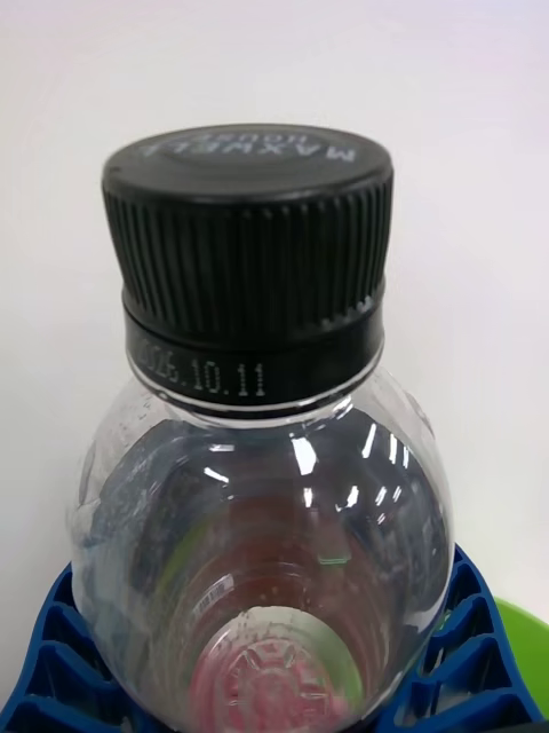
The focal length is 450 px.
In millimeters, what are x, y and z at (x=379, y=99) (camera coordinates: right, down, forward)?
(62, -158, 261)

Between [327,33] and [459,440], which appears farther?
[459,440]

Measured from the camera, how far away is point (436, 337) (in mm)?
288

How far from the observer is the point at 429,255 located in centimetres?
27.6

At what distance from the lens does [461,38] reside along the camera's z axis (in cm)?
26.7

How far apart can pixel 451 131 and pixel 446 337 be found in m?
0.124

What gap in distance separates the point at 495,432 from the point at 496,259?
124mm

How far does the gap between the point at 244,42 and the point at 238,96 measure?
0.031 m

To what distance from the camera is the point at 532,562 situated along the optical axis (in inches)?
15.48

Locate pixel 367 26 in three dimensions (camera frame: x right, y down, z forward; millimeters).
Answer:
(56, -200, 261)

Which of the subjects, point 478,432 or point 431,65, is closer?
point 431,65

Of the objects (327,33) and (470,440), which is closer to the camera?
(327,33)

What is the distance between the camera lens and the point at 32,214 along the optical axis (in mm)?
223

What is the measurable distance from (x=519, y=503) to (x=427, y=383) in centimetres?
15.9

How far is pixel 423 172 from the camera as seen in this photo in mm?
268

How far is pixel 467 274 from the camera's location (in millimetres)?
280

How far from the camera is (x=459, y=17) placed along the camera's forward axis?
10.53 inches

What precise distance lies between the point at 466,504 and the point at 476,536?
4.0cm

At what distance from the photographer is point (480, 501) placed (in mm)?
346

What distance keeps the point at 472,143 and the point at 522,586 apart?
35.8 centimetres

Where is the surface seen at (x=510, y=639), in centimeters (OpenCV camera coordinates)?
(16.4, 18.6, 30.6)
